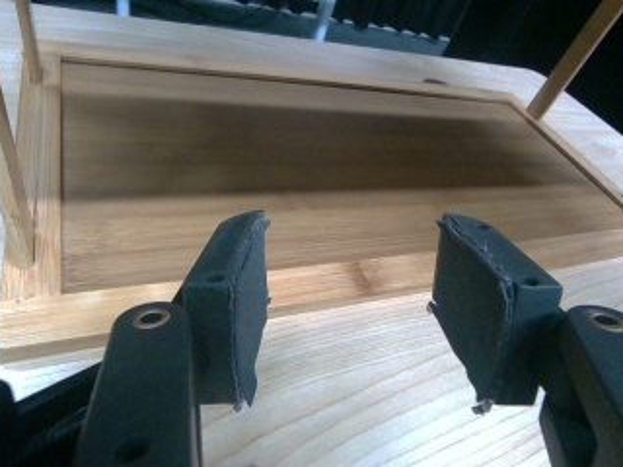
The surface at x=602, y=92 lies at roughly 1112 mm from the camera.
In terms of distance to the camera, between the surface at x=472, y=123 and the surface at x=450, y=234 the larger belongs to the surface at x=472, y=123.
The z-distance from the camera to the surface at x=419, y=392 is 192 mm.
